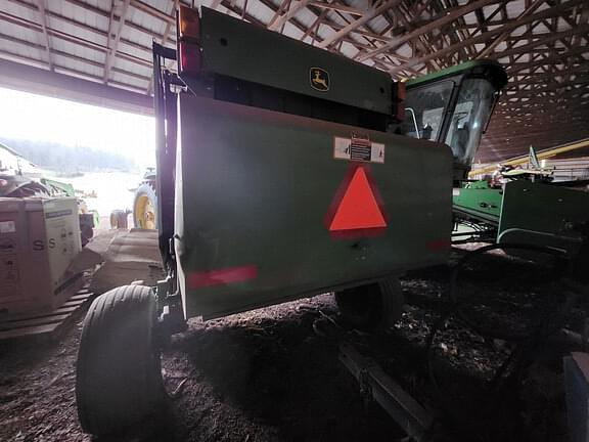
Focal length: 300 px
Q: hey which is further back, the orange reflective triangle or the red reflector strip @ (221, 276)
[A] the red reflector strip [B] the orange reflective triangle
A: B
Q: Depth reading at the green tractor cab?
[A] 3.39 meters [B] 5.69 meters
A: A
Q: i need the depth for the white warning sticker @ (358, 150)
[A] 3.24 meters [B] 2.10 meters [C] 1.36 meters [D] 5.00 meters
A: C
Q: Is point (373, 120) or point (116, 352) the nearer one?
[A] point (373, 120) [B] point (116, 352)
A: B
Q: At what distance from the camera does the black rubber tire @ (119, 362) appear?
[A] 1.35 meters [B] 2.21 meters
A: A
